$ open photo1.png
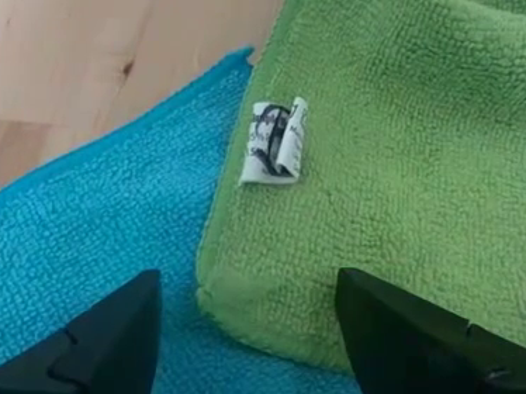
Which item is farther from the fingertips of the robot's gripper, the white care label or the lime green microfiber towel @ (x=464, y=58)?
The lime green microfiber towel
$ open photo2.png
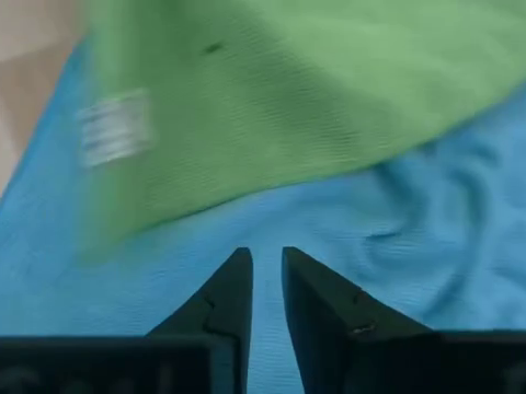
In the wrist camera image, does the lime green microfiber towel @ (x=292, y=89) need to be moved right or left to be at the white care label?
Left
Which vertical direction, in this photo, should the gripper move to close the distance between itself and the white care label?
Up
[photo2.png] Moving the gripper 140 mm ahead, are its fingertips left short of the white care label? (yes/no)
No
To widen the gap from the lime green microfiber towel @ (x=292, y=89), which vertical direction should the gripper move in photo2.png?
Down
